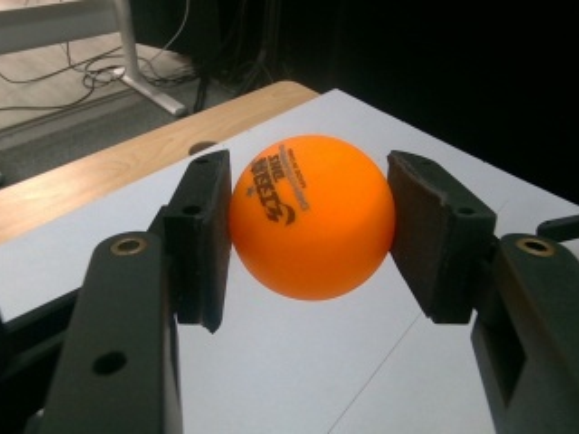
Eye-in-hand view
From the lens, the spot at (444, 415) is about 0.277 m away.
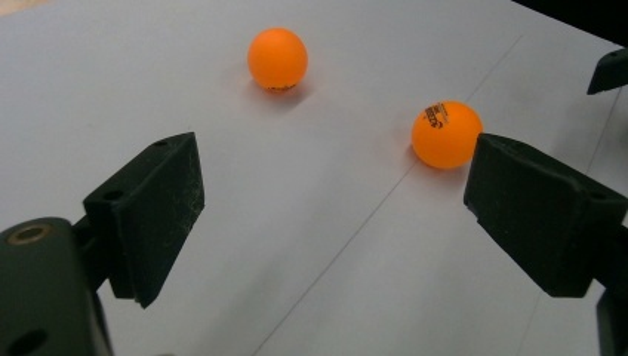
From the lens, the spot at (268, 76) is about 0.203 m away.
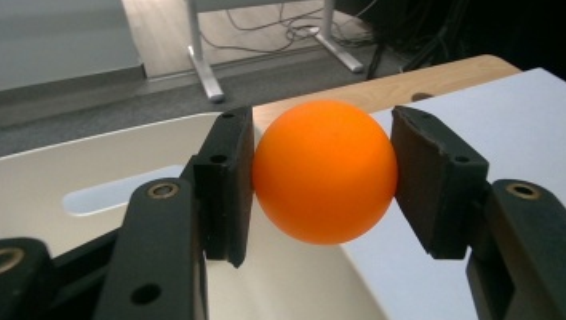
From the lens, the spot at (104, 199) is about 0.365 m away.
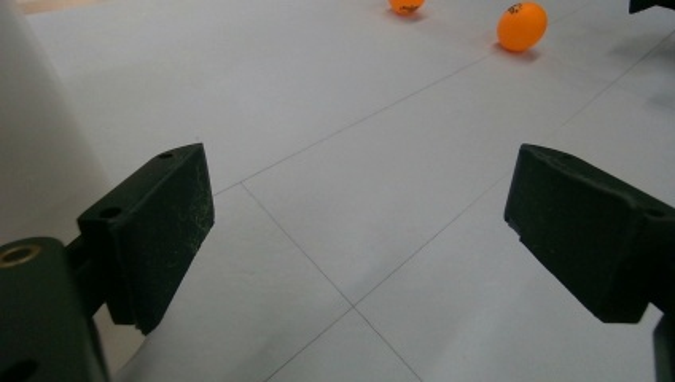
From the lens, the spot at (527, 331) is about 0.144 m away.
